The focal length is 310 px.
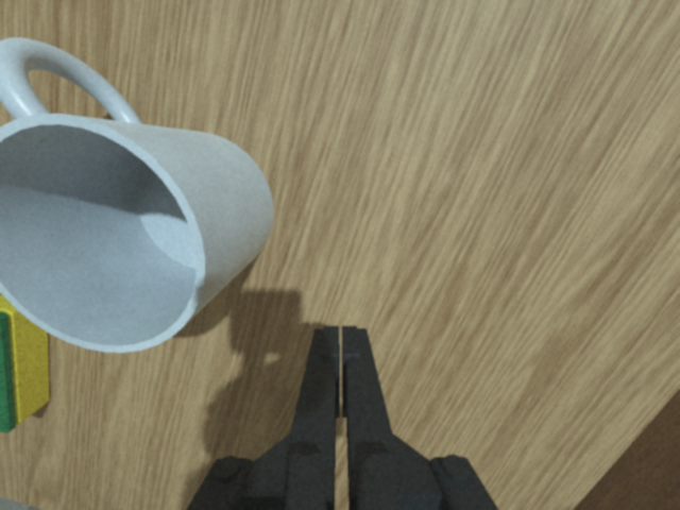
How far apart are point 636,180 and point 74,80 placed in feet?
0.884

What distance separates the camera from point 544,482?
22.9 cm

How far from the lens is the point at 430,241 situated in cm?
17.9

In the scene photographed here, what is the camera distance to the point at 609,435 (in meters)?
0.211

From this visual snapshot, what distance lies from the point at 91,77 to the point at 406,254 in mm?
172

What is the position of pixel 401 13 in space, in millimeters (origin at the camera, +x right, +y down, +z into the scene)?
(29, -113, 146)

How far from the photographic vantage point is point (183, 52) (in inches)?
6.23

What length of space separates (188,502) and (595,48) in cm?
41.0

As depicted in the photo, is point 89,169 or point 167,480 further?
point 167,480

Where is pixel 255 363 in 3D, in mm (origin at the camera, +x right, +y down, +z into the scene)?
(-58, 75, 215)

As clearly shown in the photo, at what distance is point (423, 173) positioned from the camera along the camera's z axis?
0.168 metres

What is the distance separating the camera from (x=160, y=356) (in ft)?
0.718

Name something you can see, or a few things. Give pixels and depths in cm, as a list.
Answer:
- mug (114, 214): 16.5 cm

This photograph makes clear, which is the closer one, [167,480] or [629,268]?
[629,268]

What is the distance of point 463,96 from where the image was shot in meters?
0.155

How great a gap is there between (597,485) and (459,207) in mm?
1658

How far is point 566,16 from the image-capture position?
0.142 metres

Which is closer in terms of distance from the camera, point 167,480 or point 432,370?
point 432,370
